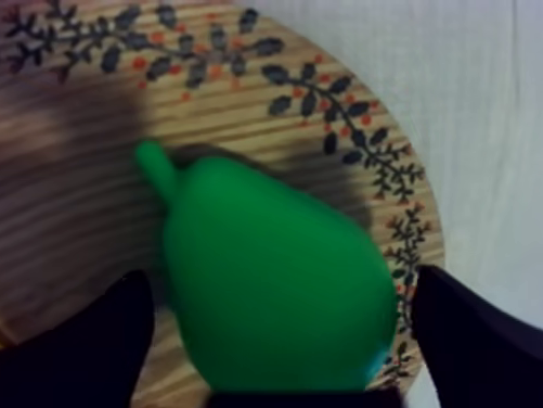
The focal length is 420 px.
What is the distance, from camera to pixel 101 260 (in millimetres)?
136

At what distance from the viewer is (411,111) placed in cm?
17.3

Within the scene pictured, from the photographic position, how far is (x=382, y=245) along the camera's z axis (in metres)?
0.176

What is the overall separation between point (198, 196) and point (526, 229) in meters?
0.233

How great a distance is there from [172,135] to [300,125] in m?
0.043

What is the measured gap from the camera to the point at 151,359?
0.164 metres

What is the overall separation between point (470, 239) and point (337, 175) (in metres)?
0.117

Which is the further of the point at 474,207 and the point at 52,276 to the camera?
the point at 474,207

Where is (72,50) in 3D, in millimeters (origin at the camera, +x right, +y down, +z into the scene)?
(-58, -44, 106)

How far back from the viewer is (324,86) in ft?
0.450

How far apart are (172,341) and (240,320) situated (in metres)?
0.071

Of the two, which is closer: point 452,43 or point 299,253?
point 299,253

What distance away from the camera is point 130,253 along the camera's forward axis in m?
0.139

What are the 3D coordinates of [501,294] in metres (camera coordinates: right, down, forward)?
(0.160, 0.063, 0.257)

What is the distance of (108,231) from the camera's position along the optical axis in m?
0.133

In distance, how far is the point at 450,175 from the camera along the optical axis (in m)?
0.197

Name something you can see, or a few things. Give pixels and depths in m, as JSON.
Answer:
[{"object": "board", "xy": [43, 195], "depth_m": 0.120}, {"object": "pear", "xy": [272, 294], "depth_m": 0.105}]

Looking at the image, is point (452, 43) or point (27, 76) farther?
point (452, 43)
